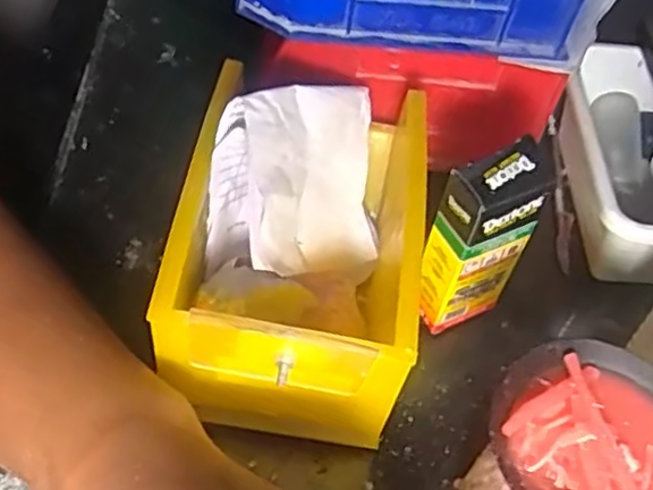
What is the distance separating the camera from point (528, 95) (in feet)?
1.319

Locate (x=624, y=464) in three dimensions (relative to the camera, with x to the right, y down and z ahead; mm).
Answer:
(95, 70, 244)

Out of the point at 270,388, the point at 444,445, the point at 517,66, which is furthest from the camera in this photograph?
the point at 517,66

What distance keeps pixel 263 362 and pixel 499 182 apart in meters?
0.121

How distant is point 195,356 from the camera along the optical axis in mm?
305

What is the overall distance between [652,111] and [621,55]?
0.160ft

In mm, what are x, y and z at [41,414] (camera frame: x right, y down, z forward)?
(-100, 60, 264)

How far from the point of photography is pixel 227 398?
331mm

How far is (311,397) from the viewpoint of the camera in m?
0.321

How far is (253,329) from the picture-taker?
27.8 centimetres

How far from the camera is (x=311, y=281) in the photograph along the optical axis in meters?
0.361

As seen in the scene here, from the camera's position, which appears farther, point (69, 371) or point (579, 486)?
point (69, 371)

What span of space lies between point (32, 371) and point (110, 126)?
216 millimetres

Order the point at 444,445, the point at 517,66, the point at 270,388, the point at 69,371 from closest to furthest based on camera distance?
1. the point at 69,371
2. the point at 270,388
3. the point at 444,445
4. the point at 517,66

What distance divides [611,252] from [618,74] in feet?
0.418

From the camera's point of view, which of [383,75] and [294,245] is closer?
[294,245]

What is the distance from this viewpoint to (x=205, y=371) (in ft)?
1.032

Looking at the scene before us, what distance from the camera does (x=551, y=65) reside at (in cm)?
38.4

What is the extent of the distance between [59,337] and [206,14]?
315mm

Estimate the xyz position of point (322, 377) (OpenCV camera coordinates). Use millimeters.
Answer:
(-2, 53, 304)

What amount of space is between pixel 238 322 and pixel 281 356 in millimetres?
23

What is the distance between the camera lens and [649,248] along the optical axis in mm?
370
